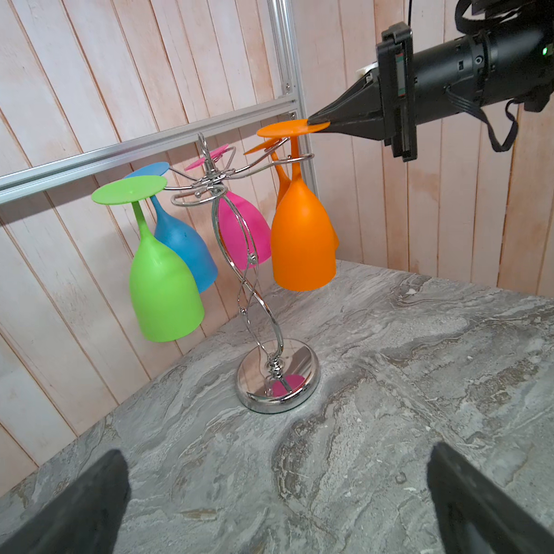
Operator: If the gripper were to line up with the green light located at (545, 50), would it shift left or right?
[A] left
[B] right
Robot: B
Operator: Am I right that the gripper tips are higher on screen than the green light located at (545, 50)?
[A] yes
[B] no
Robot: B
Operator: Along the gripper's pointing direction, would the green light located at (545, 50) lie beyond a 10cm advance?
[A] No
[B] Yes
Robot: B
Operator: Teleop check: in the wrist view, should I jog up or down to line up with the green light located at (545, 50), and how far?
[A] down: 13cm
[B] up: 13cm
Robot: B
